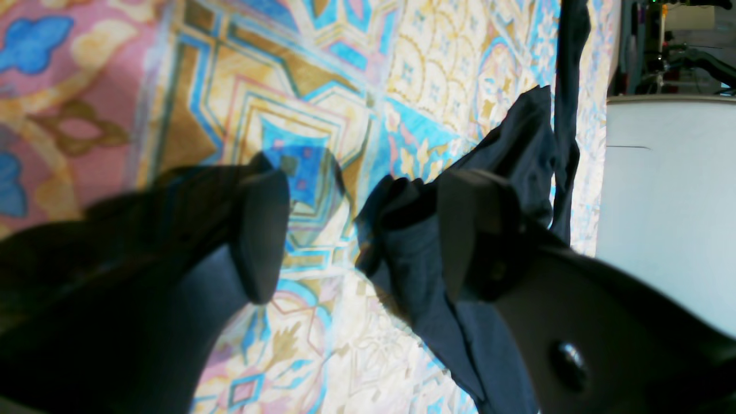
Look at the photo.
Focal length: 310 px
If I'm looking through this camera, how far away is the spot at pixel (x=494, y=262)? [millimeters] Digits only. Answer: 78
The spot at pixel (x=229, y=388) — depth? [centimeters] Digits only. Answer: 11.6
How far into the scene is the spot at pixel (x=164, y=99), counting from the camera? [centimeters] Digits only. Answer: 8.8
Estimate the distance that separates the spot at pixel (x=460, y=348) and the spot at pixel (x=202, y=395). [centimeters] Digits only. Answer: 17.5
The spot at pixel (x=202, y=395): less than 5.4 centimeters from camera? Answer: nope
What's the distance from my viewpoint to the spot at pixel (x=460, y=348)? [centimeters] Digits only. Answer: 22.8
